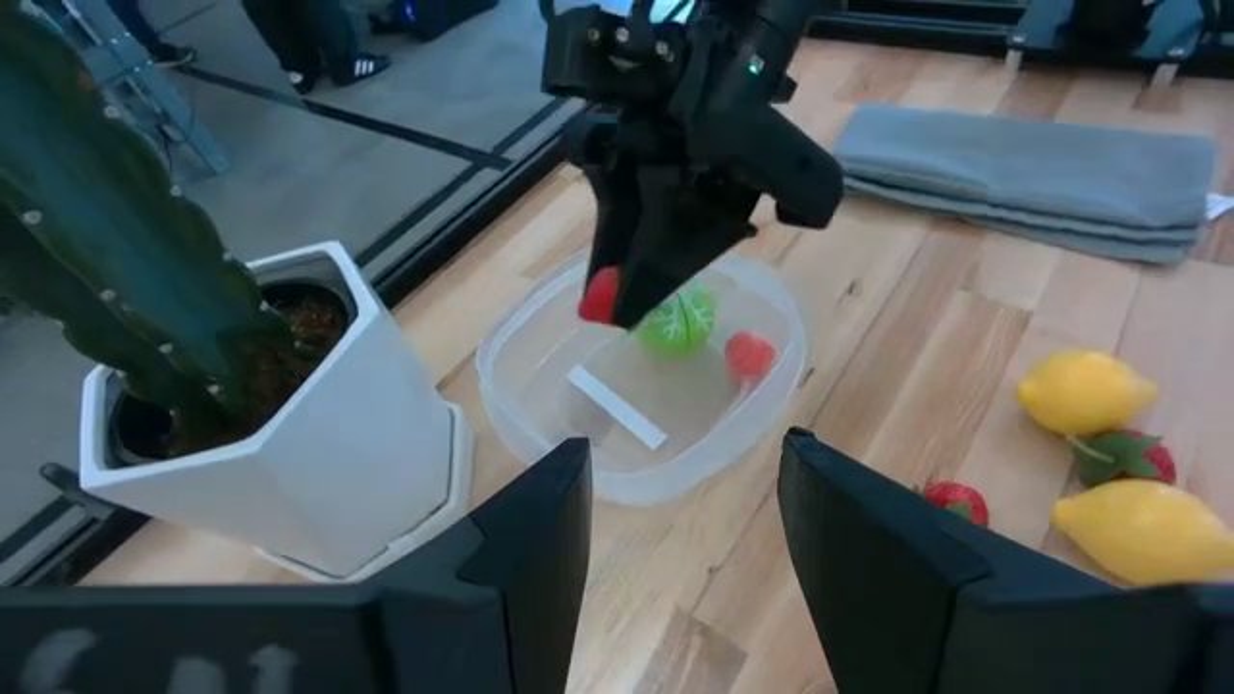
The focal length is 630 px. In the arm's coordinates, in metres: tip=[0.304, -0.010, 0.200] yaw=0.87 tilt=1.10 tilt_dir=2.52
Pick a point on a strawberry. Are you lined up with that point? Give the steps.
Strawberry: pixel (1121, 453)
Where the gripper would land, going straight down: below the picture
Gap right in the picture ~ 0.194 m
Gap up in the picture ~ 0.098 m
Picture right, in the arm's axes = (cos(yaw), sin(yaw)) = (cos(0.87), sin(0.87)) = (0.645, 0.764)
Picture up, in the arm's axes = (-sin(yaw), cos(yaw)) = (-0.764, 0.645)
Move = gap right * picture right + gap up * picture up = 0.194 * (0.645, 0.764) + 0.098 * (-0.764, 0.645) = (0.050, 0.211) m
Target = tip + move = (0.304, -0.010) + (0.050, 0.211) = (0.354, 0.201) m
Length of the move = sqrt(0.050**2 + 0.211**2) = 0.217 m
Lined up (within 0.02 m)? 0.217 >= 0.02, so no
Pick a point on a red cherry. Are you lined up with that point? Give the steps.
Red cherry: pixel (598, 301)
Where the gripper would land, going straight down: below the picture
Gap right in the picture ~ -0.041 m
Gap up in the picture ~ 0.175 m
Picture right, in the arm's axes = (cos(yaw), sin(yaw)) = (cos(0.87), sin(0.87)) = (0.645, 0.764)
Picture up, in the arm's axes = (-sin(yaw), cos(yaw)) = (-0.764, 0.645)
Move = gap right * picture right + gap up * picture up = -0.041 * (0.645, 0.764) + 0.175 * (-0.764, 0.645) = (-0.160, 0.082) m
Target = tip + move = (0.304, -0.010) + (-0.160, 0.082) = (0.144, 0.072) m
Length of the move = sqrt((-0.160)**2 + 0.082**2) = 0.180 m
Lined up (within 0.02 m)? 0.180 >= 0.02, so no
